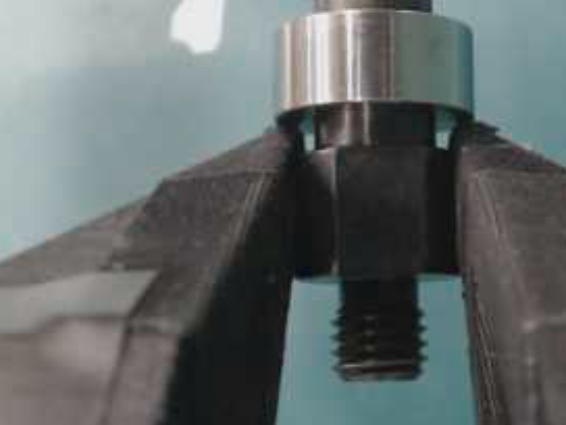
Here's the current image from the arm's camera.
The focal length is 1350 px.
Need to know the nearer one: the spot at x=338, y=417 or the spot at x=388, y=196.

The spot at x=388, y=196.

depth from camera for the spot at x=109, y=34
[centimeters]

~31.1 cm.

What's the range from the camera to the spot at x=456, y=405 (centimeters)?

~26.9 cm.

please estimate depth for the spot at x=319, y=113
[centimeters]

~15.6 cm.

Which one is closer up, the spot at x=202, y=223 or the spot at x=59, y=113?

The spot at x=202, y=223.

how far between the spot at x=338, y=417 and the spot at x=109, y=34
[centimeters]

~10.4 cm.

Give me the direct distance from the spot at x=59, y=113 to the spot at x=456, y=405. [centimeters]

~10.8 cm.

